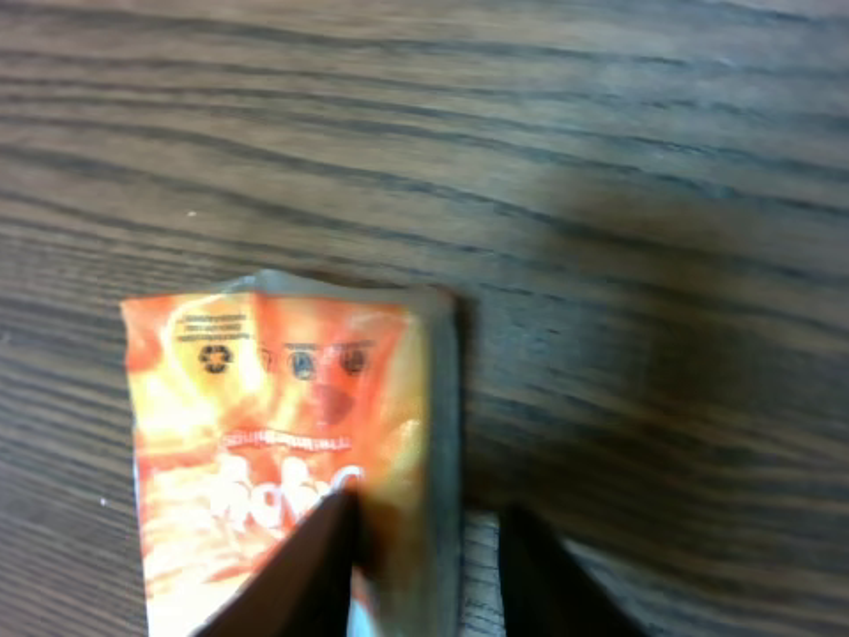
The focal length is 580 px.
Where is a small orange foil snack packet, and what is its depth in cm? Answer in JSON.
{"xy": [292, 370], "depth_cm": 9.8}
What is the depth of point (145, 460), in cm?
10.9
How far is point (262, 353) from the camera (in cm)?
10.0
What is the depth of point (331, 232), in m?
0.11
